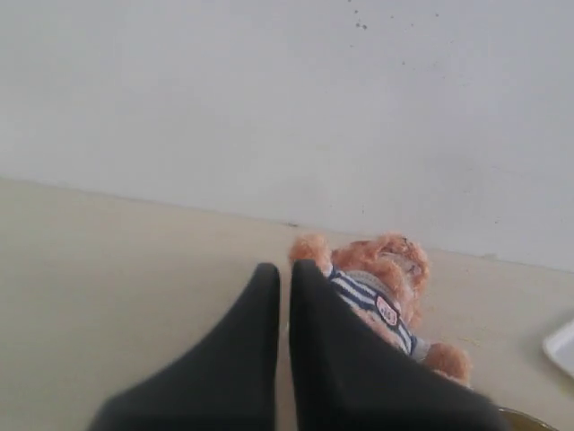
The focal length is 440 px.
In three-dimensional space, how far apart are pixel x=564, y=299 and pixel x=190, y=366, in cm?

71 cm

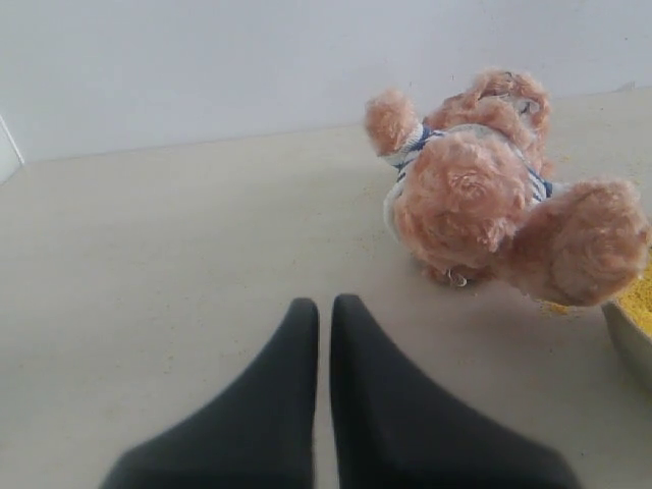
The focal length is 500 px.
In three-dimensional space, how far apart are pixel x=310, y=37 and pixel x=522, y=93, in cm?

28 cm

